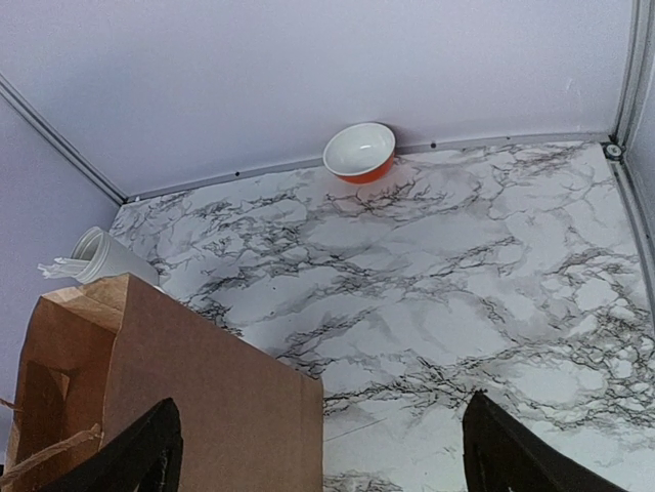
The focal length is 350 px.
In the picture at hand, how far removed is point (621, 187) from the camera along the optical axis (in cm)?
38.3

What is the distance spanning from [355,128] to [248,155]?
242mm

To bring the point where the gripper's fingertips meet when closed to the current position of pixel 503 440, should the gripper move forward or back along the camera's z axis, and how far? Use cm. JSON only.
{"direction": "back", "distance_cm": 2.5}

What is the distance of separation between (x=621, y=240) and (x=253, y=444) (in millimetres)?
489

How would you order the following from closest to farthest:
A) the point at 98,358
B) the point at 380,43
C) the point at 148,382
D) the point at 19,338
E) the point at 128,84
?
the point at 148,382
the point at 98,358
the point at 380,43
the point at 128,84
the point at 19,338

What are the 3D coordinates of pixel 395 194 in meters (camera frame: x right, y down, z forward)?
(0.118, -0.075, 0.533)

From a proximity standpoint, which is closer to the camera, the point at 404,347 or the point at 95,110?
the point at 404,347

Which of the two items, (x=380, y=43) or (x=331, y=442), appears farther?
(x=380, y=43)

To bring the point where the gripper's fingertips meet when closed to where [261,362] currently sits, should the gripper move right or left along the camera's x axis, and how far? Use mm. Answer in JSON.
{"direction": "left", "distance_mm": 50}

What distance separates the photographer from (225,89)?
1.827 feet

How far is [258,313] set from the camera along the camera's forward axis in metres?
0.515

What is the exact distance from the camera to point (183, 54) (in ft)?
1.641

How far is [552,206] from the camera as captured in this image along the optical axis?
0.415 metres

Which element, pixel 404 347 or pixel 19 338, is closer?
pixel 404 347

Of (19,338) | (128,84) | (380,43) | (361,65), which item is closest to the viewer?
(380,43)

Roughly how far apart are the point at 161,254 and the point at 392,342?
51.0 centimetres

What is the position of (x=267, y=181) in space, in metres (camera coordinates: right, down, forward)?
(-0.099, -0.117, 0.670)

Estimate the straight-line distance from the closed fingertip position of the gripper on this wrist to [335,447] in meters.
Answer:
0.332

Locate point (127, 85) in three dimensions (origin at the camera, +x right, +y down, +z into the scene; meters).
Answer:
(-0.372, -0.304, 0.569)

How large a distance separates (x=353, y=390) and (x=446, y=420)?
11.8cm

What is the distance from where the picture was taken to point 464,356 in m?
0.369

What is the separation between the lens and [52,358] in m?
0.214

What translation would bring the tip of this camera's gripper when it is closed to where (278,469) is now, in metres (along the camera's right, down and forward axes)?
(-0.036, 0.147, 0.172)

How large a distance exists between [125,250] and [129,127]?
0.286 m

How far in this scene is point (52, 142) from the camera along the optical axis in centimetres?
71.6

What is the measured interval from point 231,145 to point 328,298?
0.386 metres

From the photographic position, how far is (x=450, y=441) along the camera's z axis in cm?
32.4
